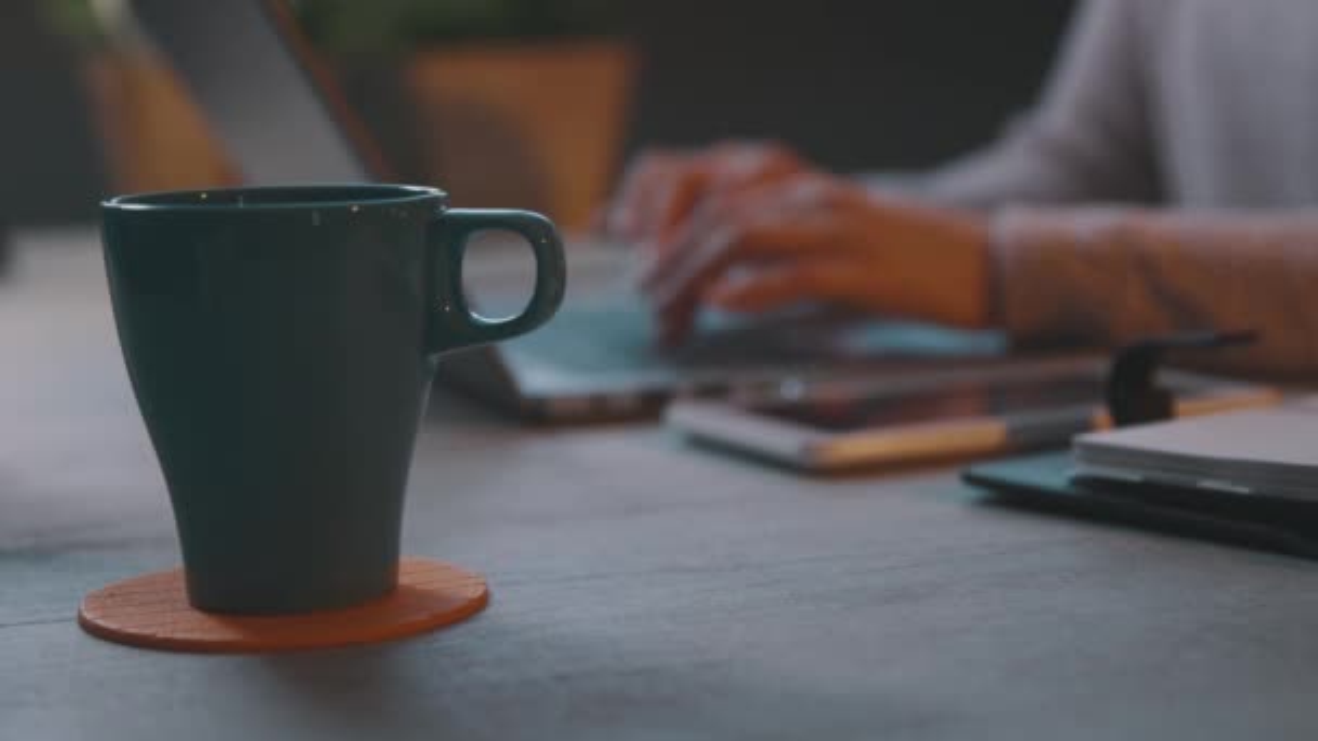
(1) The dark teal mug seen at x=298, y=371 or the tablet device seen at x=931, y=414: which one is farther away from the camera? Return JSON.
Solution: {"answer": "tablet device"}
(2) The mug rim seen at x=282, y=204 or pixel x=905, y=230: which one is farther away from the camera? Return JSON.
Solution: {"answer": "pixel x=905, y=230"}
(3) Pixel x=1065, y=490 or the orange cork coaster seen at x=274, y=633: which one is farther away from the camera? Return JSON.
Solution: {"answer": "pixel x=1065, y=490"}
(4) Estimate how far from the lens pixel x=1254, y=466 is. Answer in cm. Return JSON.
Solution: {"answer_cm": 71.2}
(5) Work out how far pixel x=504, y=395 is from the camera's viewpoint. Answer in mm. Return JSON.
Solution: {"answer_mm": 993}
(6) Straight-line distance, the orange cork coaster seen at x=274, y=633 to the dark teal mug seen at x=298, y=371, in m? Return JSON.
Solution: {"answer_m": 0.066}
